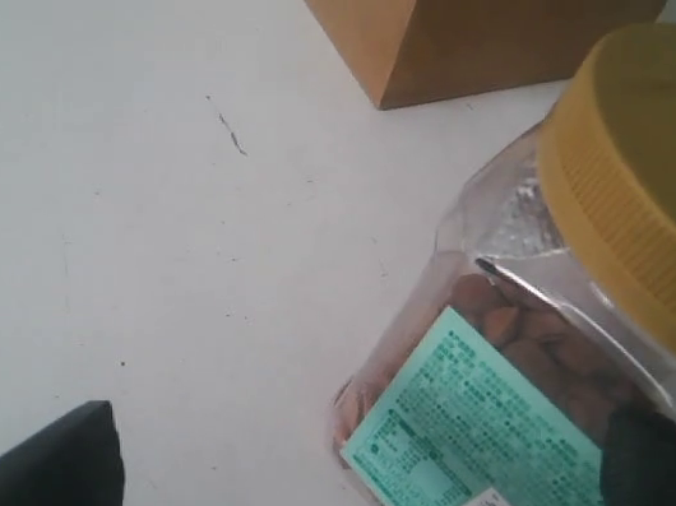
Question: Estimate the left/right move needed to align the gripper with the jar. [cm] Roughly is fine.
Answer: right: 4 centimetres

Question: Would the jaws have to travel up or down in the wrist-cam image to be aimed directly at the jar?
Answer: up

